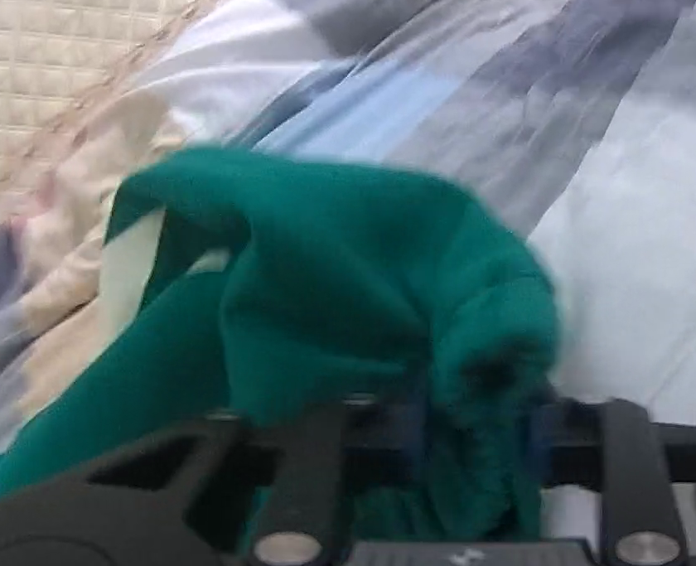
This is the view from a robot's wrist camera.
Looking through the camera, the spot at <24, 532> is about 6.1 centimetres away.
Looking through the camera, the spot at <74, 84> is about 88.8 centimetres away.
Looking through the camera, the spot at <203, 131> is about 53.0 centimetres away.
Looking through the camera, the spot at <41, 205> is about 63.6 centimetres away.
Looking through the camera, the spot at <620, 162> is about 22.1 centimetres away.
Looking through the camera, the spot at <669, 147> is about 20.5 centimetres away.
